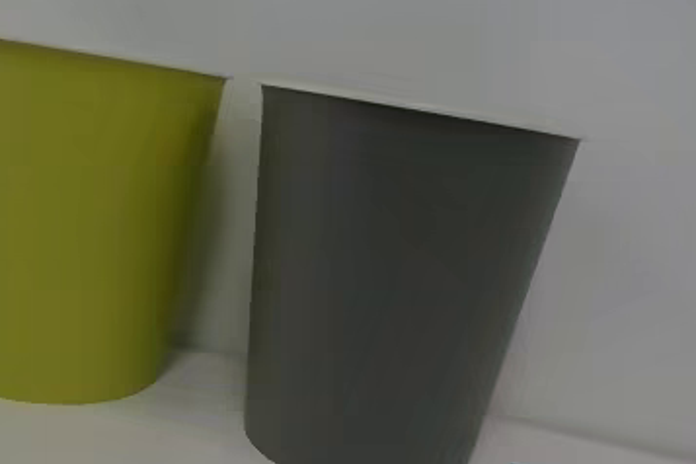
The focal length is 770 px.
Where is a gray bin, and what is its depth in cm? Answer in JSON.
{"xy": [388, 287], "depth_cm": 42.2}
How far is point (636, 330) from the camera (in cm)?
59.5
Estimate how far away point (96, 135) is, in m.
0.451
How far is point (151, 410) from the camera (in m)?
0.528
